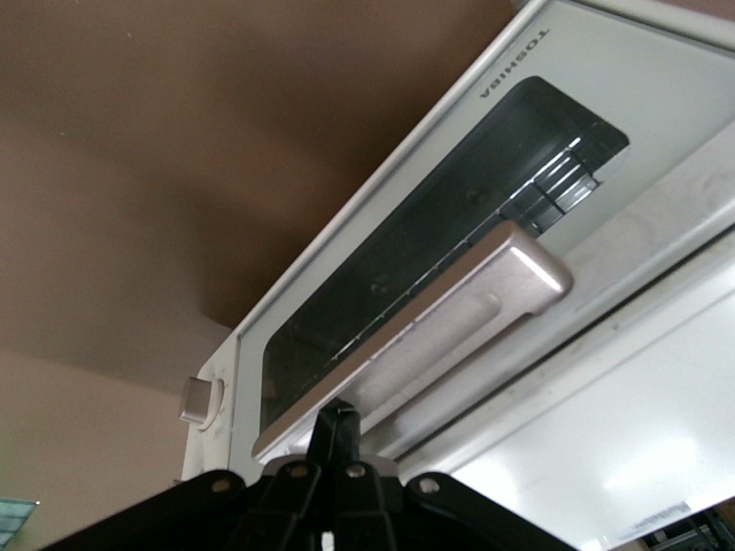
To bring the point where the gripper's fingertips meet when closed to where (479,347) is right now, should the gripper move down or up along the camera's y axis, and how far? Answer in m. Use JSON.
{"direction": "up", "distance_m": 0.030}

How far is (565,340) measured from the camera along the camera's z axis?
0.132 m

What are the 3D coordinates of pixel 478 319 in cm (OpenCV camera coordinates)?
(3.3, 1.3, 13.7)

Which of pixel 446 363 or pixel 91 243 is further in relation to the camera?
pixel 91 243

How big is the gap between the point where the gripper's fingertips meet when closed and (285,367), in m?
0.150

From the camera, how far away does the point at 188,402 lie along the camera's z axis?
0.304 meters

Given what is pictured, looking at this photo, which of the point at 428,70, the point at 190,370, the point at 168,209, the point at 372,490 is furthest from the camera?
the point at 190,370

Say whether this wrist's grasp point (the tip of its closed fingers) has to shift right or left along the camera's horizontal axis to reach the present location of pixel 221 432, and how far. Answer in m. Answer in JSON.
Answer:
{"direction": "left", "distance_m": 0.087}

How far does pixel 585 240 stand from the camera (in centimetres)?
14.1

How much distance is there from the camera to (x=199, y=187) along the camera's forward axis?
0.950 ft

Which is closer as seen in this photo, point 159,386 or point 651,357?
point 651,357

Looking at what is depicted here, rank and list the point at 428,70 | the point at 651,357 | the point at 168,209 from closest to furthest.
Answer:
the point at 651,357
the point at 428,70
the point at 168,209

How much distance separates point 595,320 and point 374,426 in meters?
0.084

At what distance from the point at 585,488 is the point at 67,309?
1.188ft

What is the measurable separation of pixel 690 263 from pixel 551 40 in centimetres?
14.4

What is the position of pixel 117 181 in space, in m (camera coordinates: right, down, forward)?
(-0.161, -0.059, 0.277)

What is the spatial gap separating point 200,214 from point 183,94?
8.1cm

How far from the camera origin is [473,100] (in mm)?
236

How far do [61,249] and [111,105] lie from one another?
0.116 meters

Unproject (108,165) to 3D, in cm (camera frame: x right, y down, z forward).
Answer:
(-16.2, -6.8, 26.9)

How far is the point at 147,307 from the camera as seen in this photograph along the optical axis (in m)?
0.347

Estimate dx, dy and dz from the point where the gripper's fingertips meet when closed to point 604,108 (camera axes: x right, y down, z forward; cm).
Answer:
(9.7, -11.6, 0.9)

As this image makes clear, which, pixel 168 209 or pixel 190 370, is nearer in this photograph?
pixel 168 209

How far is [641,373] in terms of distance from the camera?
13.3 centimetres

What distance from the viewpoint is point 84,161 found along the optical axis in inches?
10.41

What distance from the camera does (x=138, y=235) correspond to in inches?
11.98

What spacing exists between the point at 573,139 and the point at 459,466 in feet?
0.431
